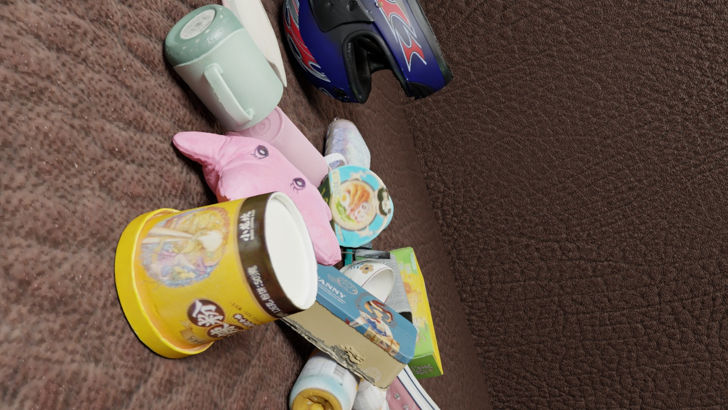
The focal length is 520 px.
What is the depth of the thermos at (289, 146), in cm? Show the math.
Opposite edges: (228, 131), (318, 185)
Actual size parallel to the image plane ≈ 14.1 cm
Size in the image = sqrt((318 - 228)^2 + (185 - 131)^2) = 105 px
Distance = focal length * actual size / size in the image = 520 * 14.1 / 105 = 69.8 cm
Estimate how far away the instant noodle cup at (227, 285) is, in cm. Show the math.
Opposite edges: (119, 300), (310, 236)
Actual size parallel to the image plane ≈ 15.7 cm
Size in the image = sqrt((310 - 119)^2 + (300 - 236)^2) = 201 px
Distance = focal length * actual size / size in the image = 520 * 15.7 / 201 = 40.6 cm
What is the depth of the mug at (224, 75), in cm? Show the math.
Opposite edges: (183, 16), (267, 116)
Actual size parallel to the image plane ≈ 13.3 cm
Size in the image = sqrt((267 - 183)^2 + (116 - 16)^2) = 131 px
Distance = focal length * actual size / size in the image = 520 * 13.3 / 131 = 52.8 cm
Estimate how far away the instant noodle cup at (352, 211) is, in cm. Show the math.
Opposite edges: (341, 166), (370, 242)
Actual size parallel to the image plane ≈ 11.9 cm
Size in the image = sqrt((370 - 341)^2 + (242 - 166)^2) = 81 px
Distance = focal length * actual size / size in the image = 520 * 11.9 / 81 = 76.4 cm
